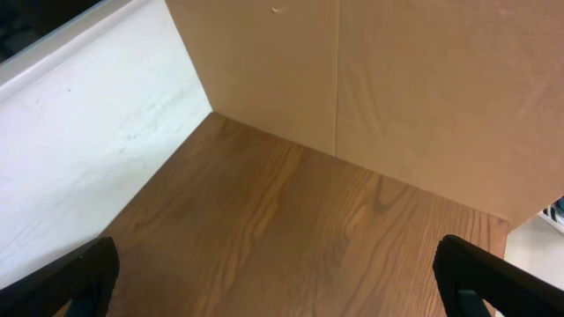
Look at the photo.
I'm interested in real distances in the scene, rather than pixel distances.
Input: What is the Euclidean distance between pixel (202, 99) and pixel (363, 101)?
Output: It comes to 0.497 metres.
Input: Which is the far one, pixel (246, 14) or pixel (421, 68)?
Output: Pixel (246, 14).
Input: Let me know the depth of pixel (424, 94).
Output: Close to 0.462 metres.
Input: Say which is more distant from the camera: pixel (160, 298) or pixel (202, 99).
Output: Pixel (202, 99) is further away.
Input: Estimate depth: pixel (363, 101).
Output: Around 0.541 metres.
Input: depth from camera for pixel (431, 232)
Output: Its depth is about 0.596 metres.
